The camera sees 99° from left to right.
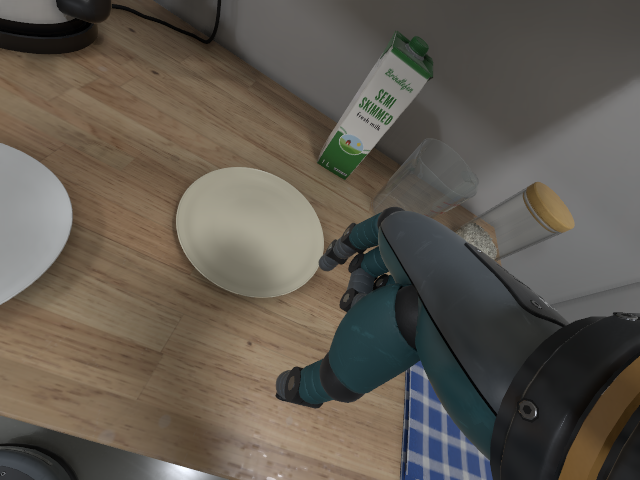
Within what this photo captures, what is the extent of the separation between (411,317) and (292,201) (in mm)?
358

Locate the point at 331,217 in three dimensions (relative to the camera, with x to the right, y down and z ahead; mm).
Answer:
(20, -39, 471)

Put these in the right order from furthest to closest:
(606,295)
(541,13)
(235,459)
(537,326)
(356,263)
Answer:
(606,295) > (541,13) > (235,459) > (356,263) > (537,326)

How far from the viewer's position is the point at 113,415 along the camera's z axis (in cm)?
23.7

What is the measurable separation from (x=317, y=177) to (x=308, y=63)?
239 mm

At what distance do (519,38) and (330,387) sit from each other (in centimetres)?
59.2

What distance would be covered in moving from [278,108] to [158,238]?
14.05 inches

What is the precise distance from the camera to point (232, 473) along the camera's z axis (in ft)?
0.838

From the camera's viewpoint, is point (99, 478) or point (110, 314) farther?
point (99, 478)

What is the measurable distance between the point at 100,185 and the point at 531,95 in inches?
27.02

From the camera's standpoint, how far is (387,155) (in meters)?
0.654

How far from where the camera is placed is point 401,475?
323mm

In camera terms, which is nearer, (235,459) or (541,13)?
(235,459)

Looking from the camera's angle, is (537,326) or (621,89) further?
(621,89)

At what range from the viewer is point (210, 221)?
356mm

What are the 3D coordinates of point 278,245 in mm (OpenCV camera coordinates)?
(-59, 8, 388)

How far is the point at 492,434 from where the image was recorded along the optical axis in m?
0.061

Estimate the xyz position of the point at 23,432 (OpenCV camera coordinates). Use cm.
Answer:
(-85.0, 55.2, 78.8)

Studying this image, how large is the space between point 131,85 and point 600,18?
2.279 feet

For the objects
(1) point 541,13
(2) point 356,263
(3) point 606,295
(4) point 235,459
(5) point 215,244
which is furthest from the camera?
(3) point 606,295

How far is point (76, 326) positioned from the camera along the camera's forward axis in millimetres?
253

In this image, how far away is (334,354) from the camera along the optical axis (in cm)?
11.1

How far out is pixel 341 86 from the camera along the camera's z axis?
1.840 ft
